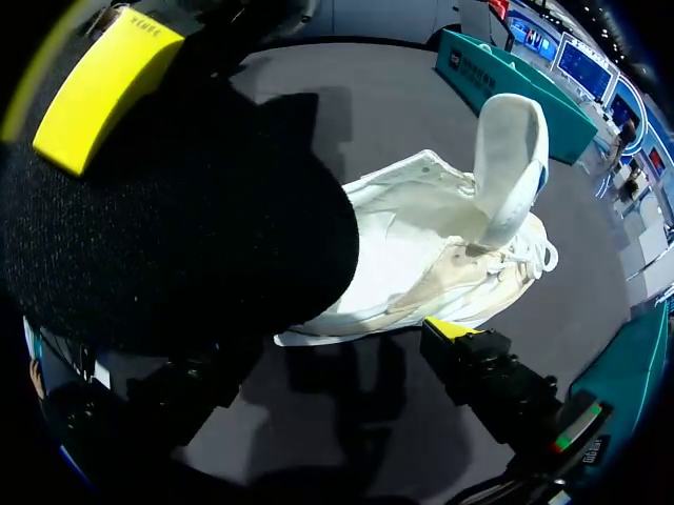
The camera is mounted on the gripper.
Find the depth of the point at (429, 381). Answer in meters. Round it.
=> 0.16 meters
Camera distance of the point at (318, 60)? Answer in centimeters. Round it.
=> 46 centimeters
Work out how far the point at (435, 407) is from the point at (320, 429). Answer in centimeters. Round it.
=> 10 centimeters
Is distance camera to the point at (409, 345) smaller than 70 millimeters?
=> No
